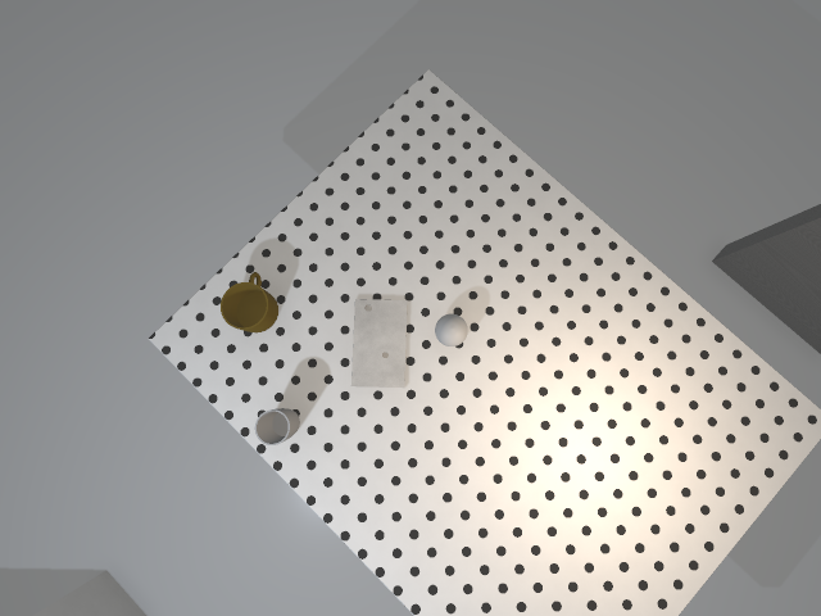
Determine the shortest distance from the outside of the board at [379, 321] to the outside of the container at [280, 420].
129 mm
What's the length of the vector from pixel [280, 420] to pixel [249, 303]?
266 mm
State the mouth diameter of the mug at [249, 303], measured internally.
92 mm
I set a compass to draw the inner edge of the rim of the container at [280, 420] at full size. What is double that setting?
62 mm
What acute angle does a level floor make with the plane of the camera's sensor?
9 deg
